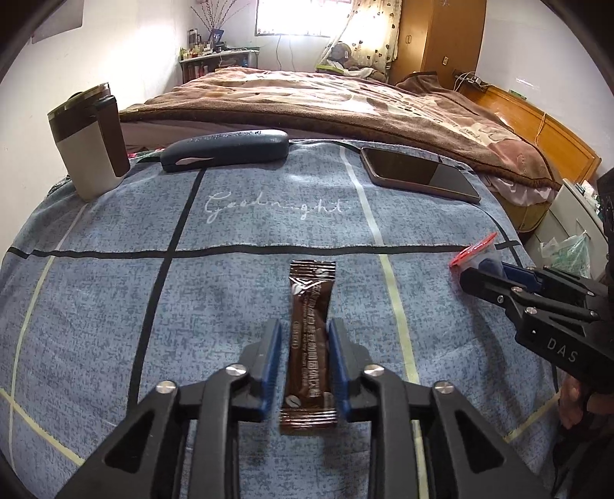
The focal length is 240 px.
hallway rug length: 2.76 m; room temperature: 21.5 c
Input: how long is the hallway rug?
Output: 2.76 m
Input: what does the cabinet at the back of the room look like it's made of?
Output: brown wood
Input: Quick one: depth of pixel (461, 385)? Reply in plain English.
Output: Pixel (461, 385) is at a depth of 10.5 centimetres.
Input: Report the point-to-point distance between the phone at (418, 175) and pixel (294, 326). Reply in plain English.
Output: The Euclidean distance from the phone at (418, 175) to pixel (294, 326) measures 22.8 centimetres.
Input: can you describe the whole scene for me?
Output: a black gripper is reaching over a surface covered with a blue-grey cloth, with a narrow brown packet between its fingers. a cup, a dark elongated object and a phone sit further back on the cloth, and another gripper marked das comes in from the right. behind that there's a bed with a brown patterned blanket, a wooden cabinet and a bright window.
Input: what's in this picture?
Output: a gripper's view of a small brown packet on a blue-grey cloth in a bedroom, with a few other items around it and a bed behind.
